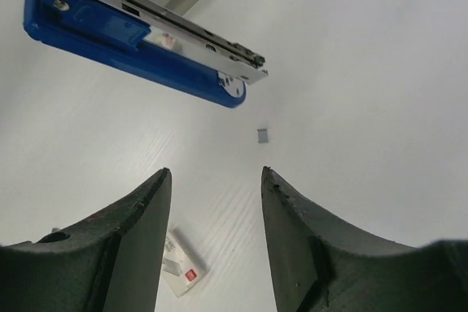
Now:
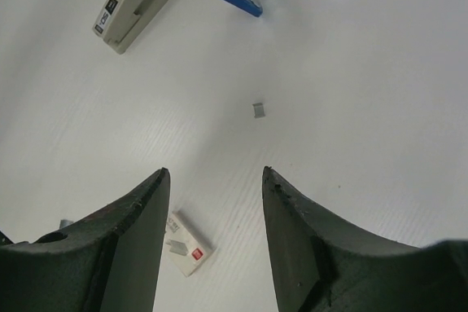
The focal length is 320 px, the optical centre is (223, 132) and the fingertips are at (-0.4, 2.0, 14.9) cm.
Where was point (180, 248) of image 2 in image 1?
[174, 267]
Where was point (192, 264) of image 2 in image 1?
[185, 285]
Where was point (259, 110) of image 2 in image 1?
[262, 135]
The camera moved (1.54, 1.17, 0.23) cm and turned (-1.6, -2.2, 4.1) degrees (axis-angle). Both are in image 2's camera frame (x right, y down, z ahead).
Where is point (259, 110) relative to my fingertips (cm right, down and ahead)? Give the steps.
Same point in image 1: (262, 135)
Lens distortion: small
Without the rotation = (262, 135) rotated by (1.6, 2.2, -4.1) degrees = (274, 123)
Parallax in x = 274 - 259 = 15 px
Pixels from centre = 274 - 223 = 51 px
Depth = (focal length * move right - pixels from centre * move ahead) / parallax = (320 * 1.54 - 51 * 0.23) / 15 = (492.8 - 11.73) / 15 = 481.07 / 15 = 32.1 cm
Right of the camera = (x - centre x) * depth / focal length = (259 - 223) * 32.1 / 320 = 3.6 cm
Down from the camera = (y - centre y) * depth / focal length = (110 - 132) * 32.1 / 320 = -2.2 cm
Offset = (right, down, depth) - fingertips = (3.6, -2.2, 32.1) - (-0.4, 2.0, 14.9) = (4.0, -4.2, 17.2) cm
If I closed now, would that point be between the fingertips? no
